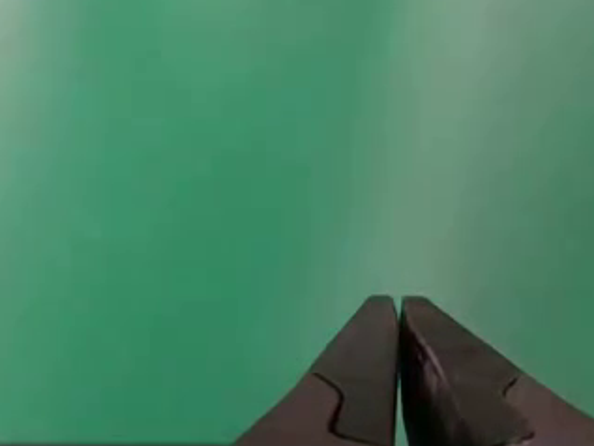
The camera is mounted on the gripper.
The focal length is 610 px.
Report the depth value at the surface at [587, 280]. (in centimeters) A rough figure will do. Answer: 20 cm
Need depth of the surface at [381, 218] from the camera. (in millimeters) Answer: 214 mm
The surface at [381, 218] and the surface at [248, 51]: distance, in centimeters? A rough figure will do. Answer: 10 cm
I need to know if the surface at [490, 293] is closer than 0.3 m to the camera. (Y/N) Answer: Y
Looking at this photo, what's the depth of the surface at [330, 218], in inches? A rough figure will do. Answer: 8 in
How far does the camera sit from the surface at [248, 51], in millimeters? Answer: 259 mm
